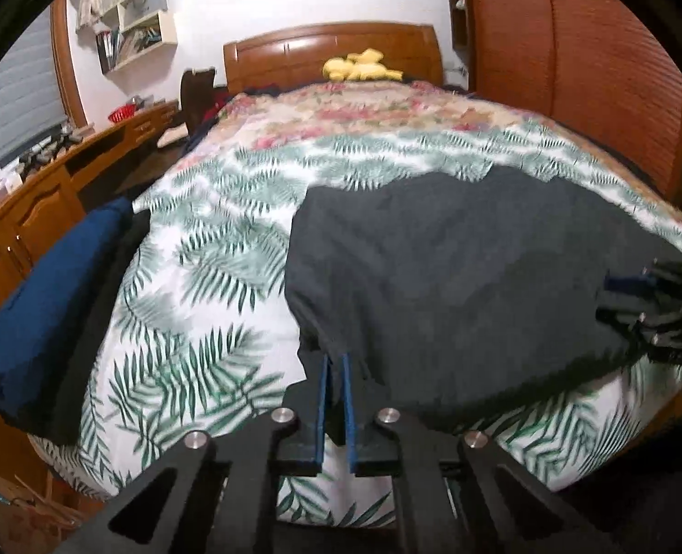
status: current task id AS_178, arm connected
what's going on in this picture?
a gripper is holding the edge of a dark grey cloth laid out over a leaf-print sheet in a bedroom, with another gripper at the right.
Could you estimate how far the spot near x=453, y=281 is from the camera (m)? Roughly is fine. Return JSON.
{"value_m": 0.17}
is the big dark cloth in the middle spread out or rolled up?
it's spread out.
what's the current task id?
AS_178
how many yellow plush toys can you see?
there's just one yellow plush toy.
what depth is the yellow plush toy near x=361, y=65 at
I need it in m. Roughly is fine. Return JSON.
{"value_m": 1.37}
